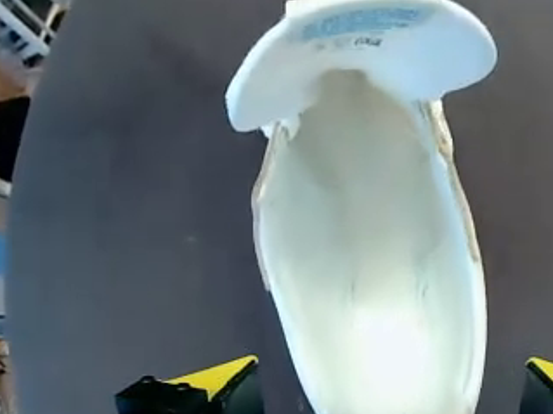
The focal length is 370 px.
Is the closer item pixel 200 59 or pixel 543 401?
pixel 543 401

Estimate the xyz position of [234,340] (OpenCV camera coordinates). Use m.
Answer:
(-0.032, 0.088, 0.237)

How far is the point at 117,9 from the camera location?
1.161ft

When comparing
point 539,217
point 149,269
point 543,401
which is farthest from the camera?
point 149,269

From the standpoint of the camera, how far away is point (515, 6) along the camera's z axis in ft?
0.766

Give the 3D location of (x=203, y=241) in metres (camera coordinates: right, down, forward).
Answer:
(-0.053, 0.023, 0.257)

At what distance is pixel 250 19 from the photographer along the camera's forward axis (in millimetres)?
292

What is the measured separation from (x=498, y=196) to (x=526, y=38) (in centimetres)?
14.6

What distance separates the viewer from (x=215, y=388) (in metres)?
0.089

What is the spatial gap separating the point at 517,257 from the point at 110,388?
331 mm

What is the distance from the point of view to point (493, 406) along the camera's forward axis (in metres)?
0.180

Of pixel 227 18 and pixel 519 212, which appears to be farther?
pixel 227 18

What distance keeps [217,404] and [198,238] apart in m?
0.182

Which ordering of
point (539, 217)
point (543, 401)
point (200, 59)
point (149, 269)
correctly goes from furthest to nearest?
point (200, 59) > point (149, 269) > point (539, 217) > point (543, 401)

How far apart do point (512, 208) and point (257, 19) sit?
0.255 m

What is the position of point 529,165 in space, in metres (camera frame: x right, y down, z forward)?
(0.170, -0.032, 0.206)

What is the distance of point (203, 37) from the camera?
30.1 cm

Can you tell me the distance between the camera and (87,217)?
11.63 inches

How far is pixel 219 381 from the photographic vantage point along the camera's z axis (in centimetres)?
9.3

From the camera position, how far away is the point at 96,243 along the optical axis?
0.287 metres

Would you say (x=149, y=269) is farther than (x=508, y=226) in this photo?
Yes

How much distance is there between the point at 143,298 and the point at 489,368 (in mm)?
252

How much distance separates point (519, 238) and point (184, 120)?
0.864 feet
